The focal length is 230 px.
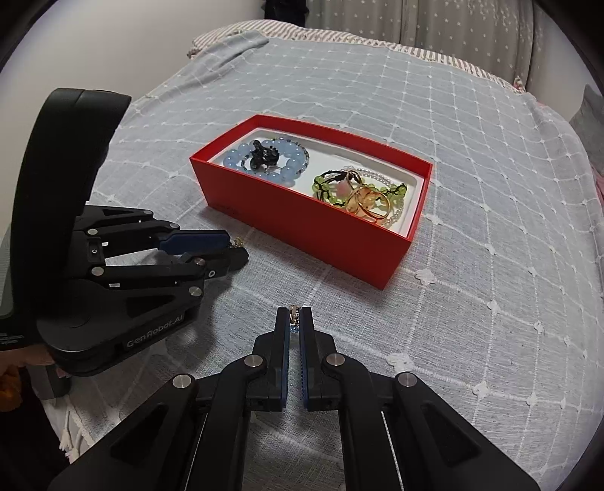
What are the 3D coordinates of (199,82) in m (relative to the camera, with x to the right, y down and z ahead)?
(-0.314, -0.561, 0.553)

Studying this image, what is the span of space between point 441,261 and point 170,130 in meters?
0.461

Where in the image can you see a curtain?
(415,22)

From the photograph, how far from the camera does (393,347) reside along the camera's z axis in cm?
12.9

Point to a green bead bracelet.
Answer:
(324, 185)

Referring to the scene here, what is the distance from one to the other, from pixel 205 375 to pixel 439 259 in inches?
7.65

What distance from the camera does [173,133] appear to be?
0.331 meters

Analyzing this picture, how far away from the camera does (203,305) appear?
0.150m

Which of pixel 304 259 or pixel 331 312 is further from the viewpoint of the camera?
pixel 304 259

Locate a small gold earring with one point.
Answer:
(237,241)

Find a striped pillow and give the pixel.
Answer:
[277, 28]

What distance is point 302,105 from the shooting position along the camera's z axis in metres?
0.365

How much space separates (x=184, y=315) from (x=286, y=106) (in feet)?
1.322

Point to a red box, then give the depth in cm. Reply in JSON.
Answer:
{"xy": [302, 211], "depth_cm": 14.3}

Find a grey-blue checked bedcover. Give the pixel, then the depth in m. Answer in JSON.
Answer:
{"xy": [490, 302], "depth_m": 0.137}

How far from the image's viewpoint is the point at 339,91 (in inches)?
17.26

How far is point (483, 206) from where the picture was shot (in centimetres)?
20.8

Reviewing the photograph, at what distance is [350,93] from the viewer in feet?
1.431

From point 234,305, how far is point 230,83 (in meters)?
0.699

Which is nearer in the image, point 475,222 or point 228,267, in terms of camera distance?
point 228,267

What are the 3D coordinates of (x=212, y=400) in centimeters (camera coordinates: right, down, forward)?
(-2.5, 4.3, 5.6)

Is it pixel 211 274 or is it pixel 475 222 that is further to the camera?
pixel 475 222

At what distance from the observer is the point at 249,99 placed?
16.20 inches
